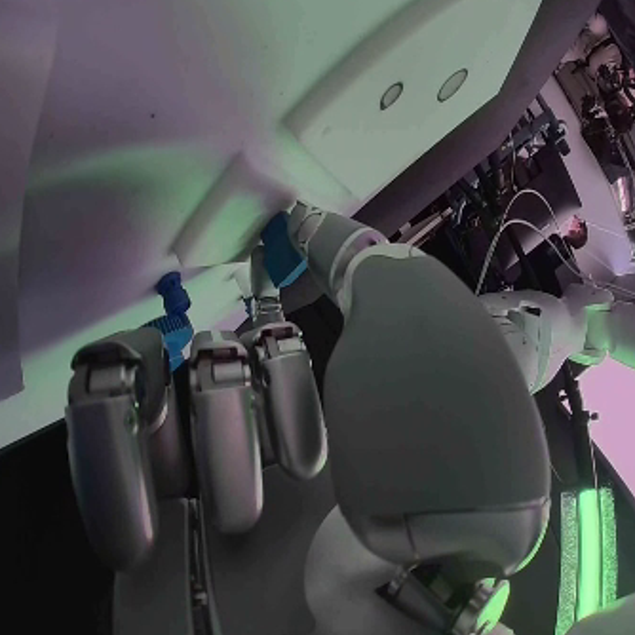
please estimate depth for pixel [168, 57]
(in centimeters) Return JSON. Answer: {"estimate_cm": 4.0}
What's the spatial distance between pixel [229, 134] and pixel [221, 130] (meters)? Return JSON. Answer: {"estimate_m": 0.004}
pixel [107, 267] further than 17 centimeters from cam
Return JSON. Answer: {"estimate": false}
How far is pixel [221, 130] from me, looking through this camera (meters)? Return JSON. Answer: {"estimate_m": 0.069}
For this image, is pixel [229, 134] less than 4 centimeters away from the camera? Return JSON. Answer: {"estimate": false}
